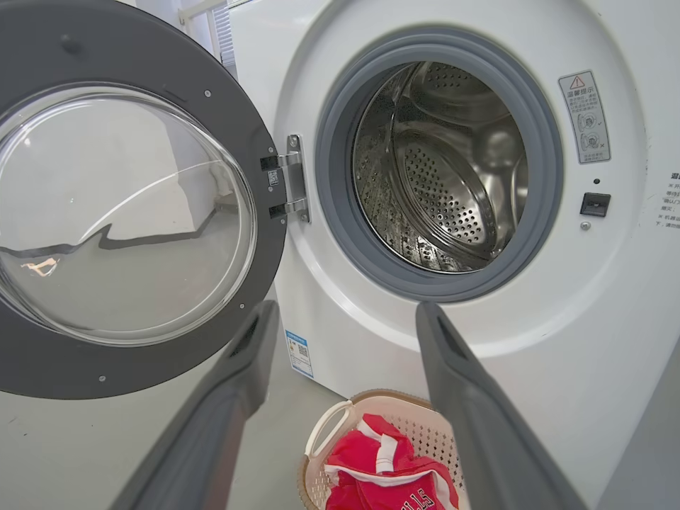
Camera-wise, the point at column 165, row 323 or the point at column 573, row 122, which is closer?
=> point at column 573, row 122
Roughly how far is the point at column 175, row 137 from the point at column 227, row 219 in the actual scene, in millimetres? Roughly is fine. Number only.
=> 128
Compute the depth of the point at column 226, row 180 in camera coordinates. Report lengths in millimetres. Roughly is fine. Number only.
=> 507
distance the point at column 165, row 323 and the point at column 344, row 324
Report lengths in millimetres. Roughly is fine. Number only.
=> 300
What's the depth of the point at column 124, row 60 in this frame, in millimetres? Roughly is fine. Number only.
=> 411
Which lies at the greater depth: the point at column 227, row 219 or the point at column 175, row 137?
=> point at column 227, row 219
Camera distance of the point at column 344, row 324, in millimetres? Roughly is fine. Number only.
=> 638
